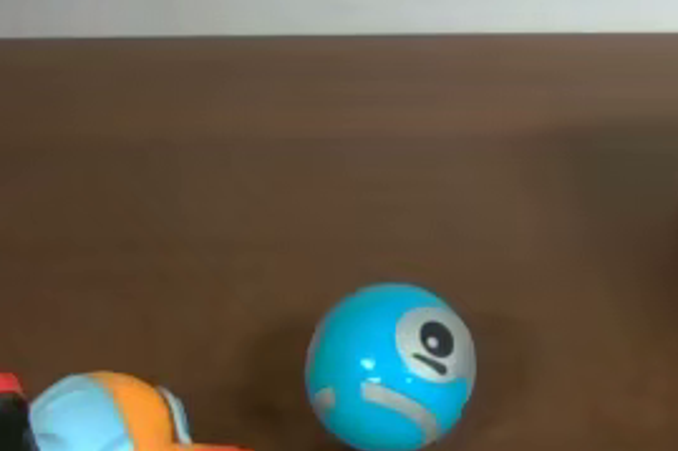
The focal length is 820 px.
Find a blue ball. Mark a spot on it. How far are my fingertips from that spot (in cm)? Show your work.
Where the fingertips would meet: pixel (429, 432), depth ≈ 9.5 cm
Blue ball: pixel (394, 351), depth ≈ 26.1 cm
Ahead = object depth - fingertip depth = 26.1 - 9.5 = 16.6 cm
Right of the fingertips ≈ -1.3 cm
Down from the fingertips ≈ 3.3 cm
Distance = √(ahead² + right² + down²) = √(16.6² + (-1.3)² + 3.3²) = 17.0 cm
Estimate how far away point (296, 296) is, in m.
0.365
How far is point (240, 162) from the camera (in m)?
0.462
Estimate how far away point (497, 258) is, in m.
0.390
